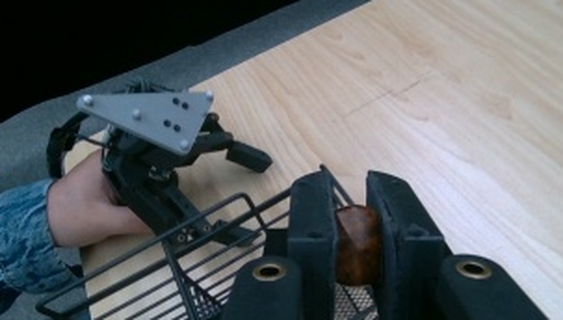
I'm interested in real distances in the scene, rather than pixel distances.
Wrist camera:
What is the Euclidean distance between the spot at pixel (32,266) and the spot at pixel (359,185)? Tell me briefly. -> Best guess: 10.9 inches.
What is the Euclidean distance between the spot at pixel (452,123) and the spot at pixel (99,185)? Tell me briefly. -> Best guess: 12.5 inches.
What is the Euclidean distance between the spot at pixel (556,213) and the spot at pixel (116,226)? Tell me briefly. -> Best guess: 14.1 inches.
